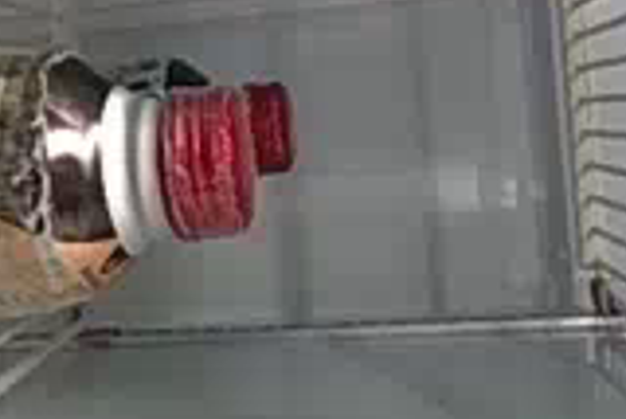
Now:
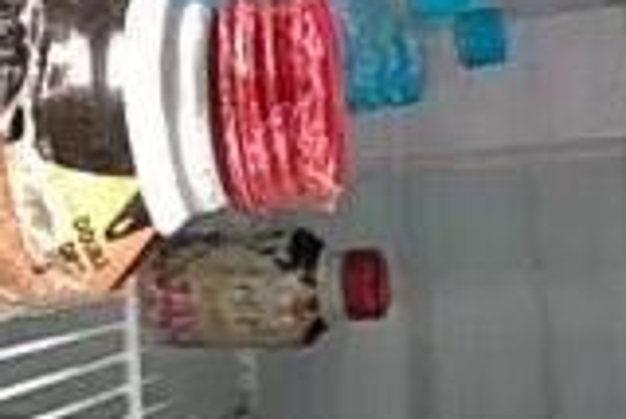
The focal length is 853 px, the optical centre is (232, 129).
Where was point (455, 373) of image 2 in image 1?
[333, 248]
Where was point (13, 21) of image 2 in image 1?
moved
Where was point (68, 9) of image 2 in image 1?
moved
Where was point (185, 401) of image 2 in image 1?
hidden
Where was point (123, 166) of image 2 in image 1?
moved
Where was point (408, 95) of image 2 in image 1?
out of view
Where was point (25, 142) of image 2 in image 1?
moved
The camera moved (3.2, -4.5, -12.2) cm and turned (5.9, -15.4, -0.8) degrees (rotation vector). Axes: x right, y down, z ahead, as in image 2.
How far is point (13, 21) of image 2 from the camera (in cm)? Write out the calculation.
Same point in image 1: it moved, so can't triangulate
Depth ≈ 13.1 cm
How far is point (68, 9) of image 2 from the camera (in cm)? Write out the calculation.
Same point in image 1: it moved, so can't triangulate
Depth ≈ 13.3 cm
